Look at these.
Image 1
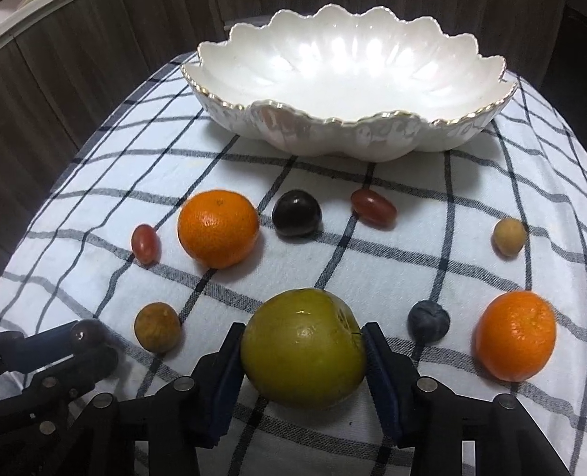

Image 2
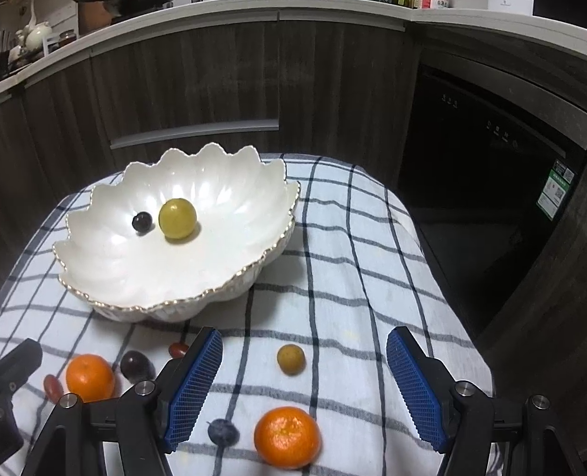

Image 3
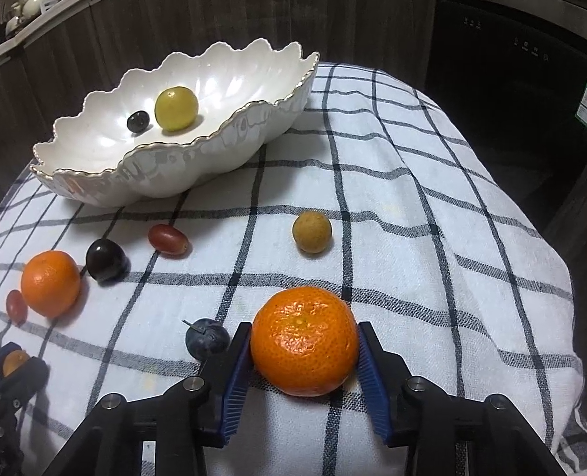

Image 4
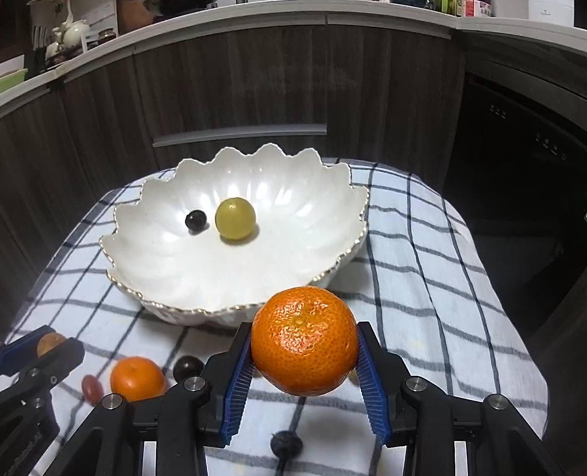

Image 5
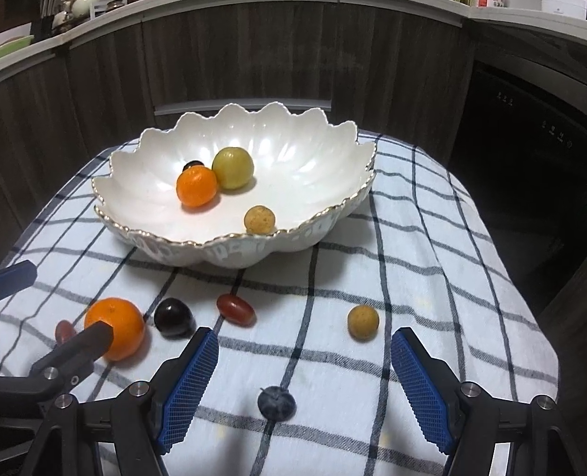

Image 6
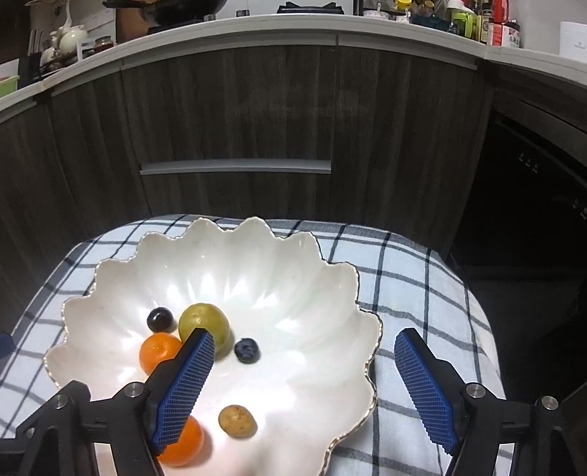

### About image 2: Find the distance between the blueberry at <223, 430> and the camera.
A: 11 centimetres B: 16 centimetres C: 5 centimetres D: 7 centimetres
B: 16 centimetres

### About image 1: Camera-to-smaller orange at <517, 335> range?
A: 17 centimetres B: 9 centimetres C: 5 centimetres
B: 9 centimetres

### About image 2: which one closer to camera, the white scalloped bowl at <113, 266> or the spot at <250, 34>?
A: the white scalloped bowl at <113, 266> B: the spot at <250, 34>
A: the white scalloped bowl at <113, 266>

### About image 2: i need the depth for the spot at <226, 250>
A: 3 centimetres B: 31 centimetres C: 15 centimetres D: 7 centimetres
B: 31 centimetres

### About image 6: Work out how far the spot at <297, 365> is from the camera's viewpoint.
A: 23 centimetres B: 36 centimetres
A: 23 centimetres

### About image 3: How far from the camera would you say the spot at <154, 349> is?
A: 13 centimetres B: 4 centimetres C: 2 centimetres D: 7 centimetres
A: 13 centimetres

